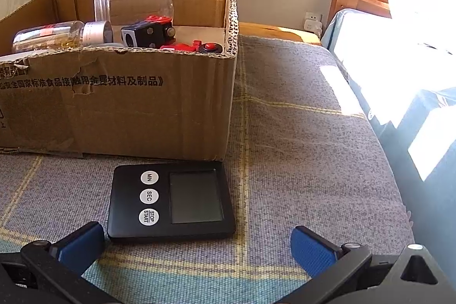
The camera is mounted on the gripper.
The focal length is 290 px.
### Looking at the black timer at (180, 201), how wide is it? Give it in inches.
2.7 in.

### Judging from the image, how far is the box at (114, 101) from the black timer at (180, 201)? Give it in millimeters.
67 mm.

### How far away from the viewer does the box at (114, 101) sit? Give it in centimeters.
15.4 cm.

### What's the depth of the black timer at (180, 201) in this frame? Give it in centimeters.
16.0 cm.

